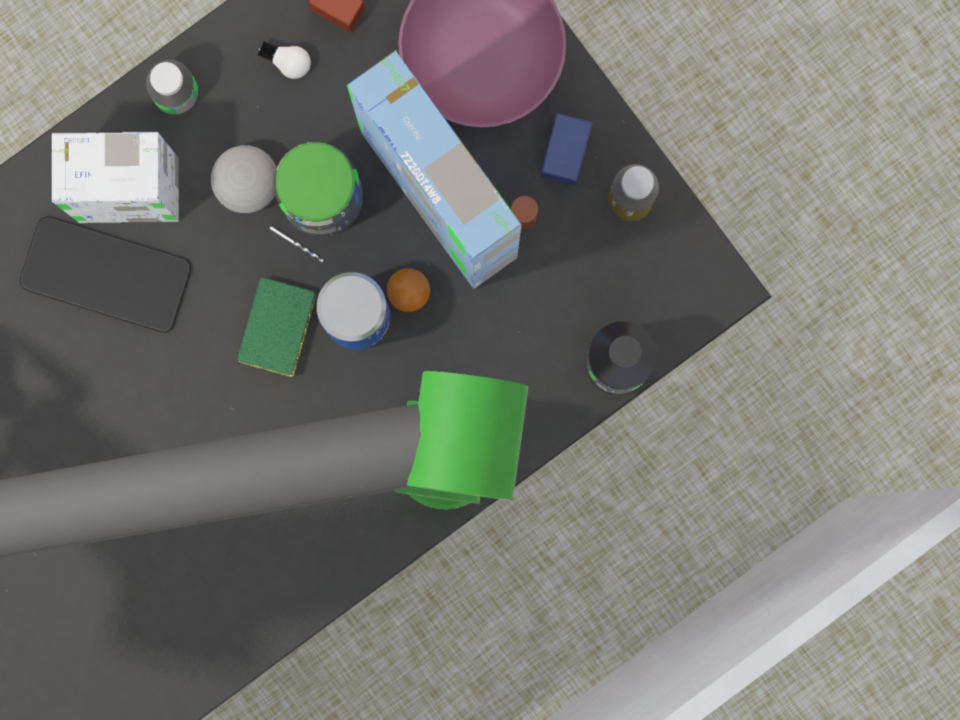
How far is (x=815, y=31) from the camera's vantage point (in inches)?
128.40

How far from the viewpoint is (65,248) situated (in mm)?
2629

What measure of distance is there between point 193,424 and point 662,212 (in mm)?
514

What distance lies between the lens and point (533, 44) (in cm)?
264.3

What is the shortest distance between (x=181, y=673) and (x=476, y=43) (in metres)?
0.693

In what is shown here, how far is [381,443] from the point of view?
197.8 cm

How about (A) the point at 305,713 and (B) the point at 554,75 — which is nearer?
(B) the point at 554,75

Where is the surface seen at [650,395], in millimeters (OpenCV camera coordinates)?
(209, 43, 3231)

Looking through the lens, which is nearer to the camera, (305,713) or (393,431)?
(393,431)

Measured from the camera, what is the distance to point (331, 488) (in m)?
2.001

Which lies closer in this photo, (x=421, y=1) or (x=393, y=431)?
(x=393, y=431)

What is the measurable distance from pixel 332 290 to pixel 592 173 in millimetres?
309

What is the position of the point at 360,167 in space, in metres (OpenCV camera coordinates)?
(-0.120, -0.193, 2.642)

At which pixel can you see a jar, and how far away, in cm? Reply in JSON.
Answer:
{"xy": [318, 189], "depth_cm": 252.4}

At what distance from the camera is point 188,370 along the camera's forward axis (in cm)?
262.9

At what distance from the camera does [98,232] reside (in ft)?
8.631

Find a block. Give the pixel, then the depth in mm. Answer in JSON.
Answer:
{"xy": [339, 11], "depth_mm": 2612}

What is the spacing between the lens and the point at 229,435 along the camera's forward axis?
262.5 cm

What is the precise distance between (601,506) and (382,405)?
0.658 meters
